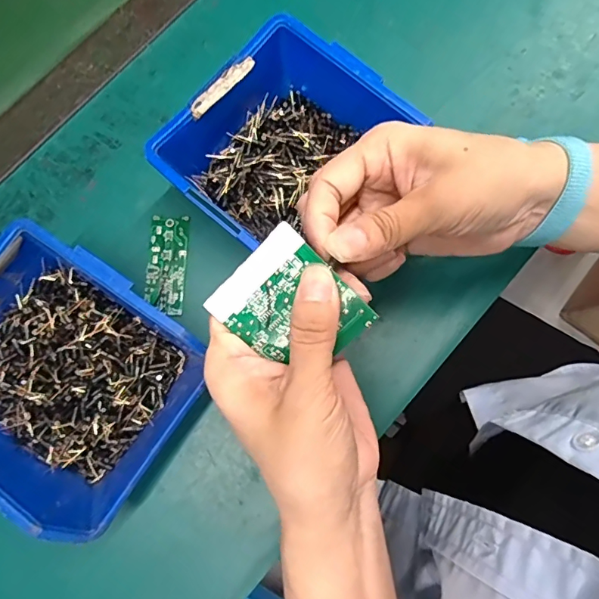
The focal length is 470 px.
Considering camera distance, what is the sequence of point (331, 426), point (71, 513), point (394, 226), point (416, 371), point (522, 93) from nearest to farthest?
point (331, 426) → point (394, 226) → point (71, 513) → point (416, 371) → point (522, 93)

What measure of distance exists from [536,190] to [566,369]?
294 mm

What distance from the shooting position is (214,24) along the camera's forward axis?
0.342 metres

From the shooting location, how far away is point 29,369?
10.30 inches

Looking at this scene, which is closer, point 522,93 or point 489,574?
point 489,574

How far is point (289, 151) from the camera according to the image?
0.979 ft

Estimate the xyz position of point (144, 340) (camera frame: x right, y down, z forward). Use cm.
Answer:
(-9.0, 2.4, 27.4)

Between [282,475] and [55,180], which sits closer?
[282,475]

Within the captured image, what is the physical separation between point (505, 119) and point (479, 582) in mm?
290

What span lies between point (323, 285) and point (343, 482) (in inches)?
3.08

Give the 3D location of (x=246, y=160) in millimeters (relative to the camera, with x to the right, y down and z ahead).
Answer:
(-34, -87, 295)

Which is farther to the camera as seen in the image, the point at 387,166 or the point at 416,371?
the point at 416,371

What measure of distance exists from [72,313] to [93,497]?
104mm

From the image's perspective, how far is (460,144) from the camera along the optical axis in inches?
7.92

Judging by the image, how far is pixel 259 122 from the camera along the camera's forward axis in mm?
299

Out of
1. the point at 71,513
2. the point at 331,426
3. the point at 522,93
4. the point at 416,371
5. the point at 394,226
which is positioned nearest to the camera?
the point at 331,426

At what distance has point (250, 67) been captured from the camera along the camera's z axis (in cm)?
26.5

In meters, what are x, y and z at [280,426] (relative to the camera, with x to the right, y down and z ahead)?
(-0.007, 0.049, 0.182)

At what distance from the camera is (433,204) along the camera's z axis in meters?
0.194

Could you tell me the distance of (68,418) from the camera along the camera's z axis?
25.8cm

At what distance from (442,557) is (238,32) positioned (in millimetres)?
359

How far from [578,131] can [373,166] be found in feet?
0.688

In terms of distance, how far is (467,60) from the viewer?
333mm
